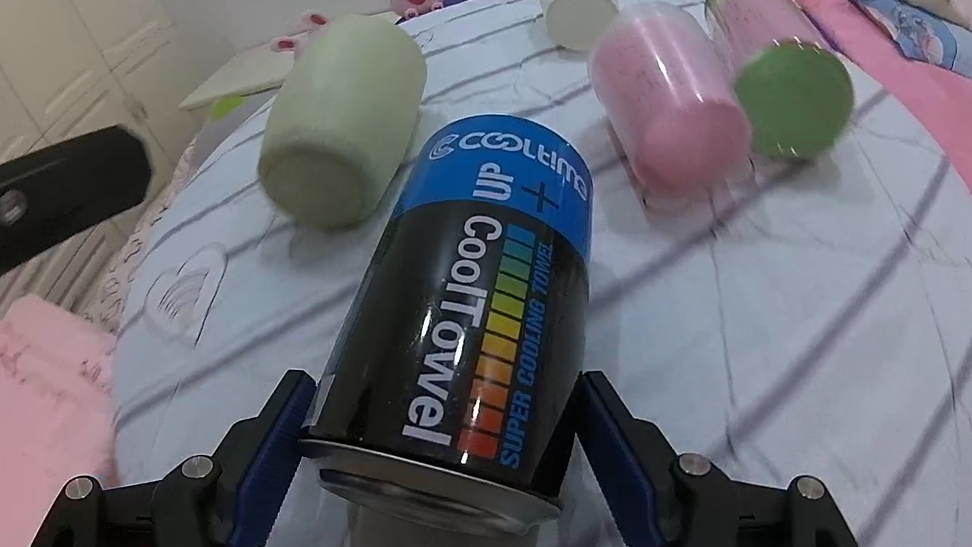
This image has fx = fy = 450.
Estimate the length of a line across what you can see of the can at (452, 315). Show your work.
Actual size ≈ 5.7 cm
Edge pixels: (358, 290), (583, 350)
Size in pixels = sqrt((583 - 358)^2 + (350 - 290)^2) = 233 px
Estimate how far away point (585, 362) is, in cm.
13.8
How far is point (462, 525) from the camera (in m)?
0.089
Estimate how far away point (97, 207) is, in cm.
6.2
